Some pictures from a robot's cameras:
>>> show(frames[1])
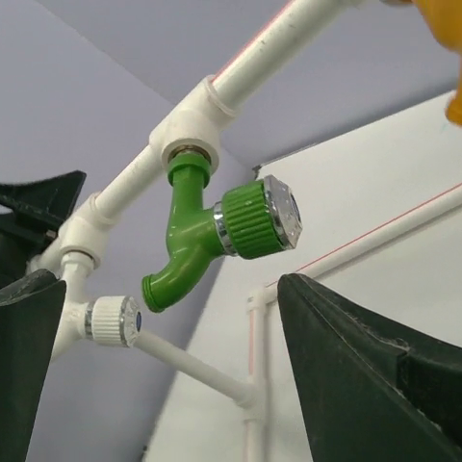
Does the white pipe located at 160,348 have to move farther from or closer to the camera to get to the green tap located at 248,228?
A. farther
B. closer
B

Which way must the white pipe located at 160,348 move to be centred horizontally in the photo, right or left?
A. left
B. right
B

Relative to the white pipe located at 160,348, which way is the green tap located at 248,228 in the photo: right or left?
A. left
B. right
B

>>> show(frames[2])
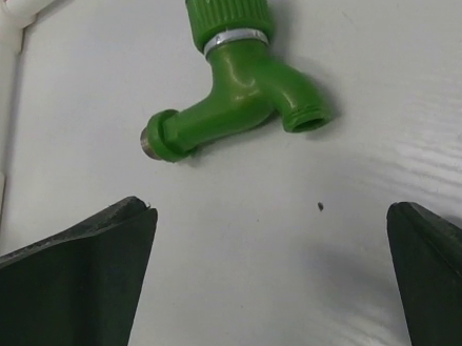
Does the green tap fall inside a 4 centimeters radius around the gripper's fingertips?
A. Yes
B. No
B

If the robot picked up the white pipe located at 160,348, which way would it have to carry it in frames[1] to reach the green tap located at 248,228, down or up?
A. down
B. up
B

